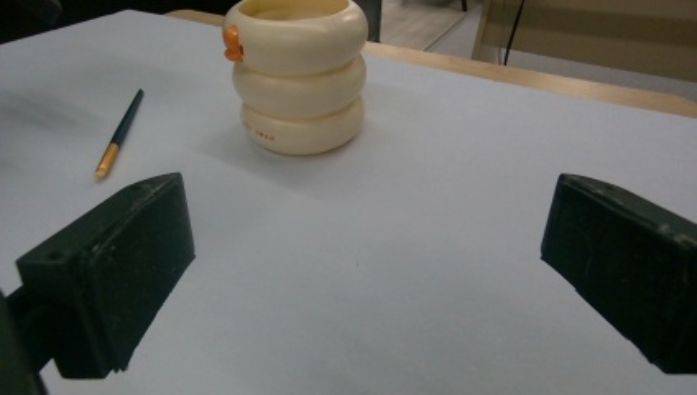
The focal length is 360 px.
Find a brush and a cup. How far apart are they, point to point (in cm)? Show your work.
Brush: at (119, 134), depth ≈ 30.6 cm
Cup: at (298, 78), depth ≈ 23.9 cm
Difference in the image plane ≈ 16.6 cm
Depth difference = 30.6 - 23.9 = 6.7 cm
Total distance = √(difference in the image plane² + depth difference²) = √(16.6² + 6.7²) = 17.9 cm
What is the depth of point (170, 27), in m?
0.53
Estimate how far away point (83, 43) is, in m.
0.48
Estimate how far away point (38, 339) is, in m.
0.06
